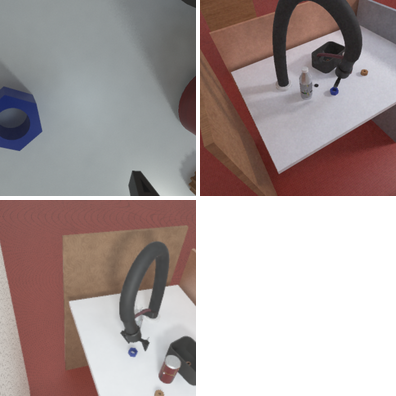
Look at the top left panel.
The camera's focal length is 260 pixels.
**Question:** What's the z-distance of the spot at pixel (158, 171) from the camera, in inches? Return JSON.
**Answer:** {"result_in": 10.5}

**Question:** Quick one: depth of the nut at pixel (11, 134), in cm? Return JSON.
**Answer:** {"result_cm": 18.6}

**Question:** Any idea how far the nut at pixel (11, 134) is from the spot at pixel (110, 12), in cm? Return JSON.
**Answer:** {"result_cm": 11.6}

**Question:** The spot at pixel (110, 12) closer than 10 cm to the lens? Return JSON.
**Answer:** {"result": false}

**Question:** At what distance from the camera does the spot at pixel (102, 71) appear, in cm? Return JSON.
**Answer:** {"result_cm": 20.9}

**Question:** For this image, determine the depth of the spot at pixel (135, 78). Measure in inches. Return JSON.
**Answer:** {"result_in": 8.7}

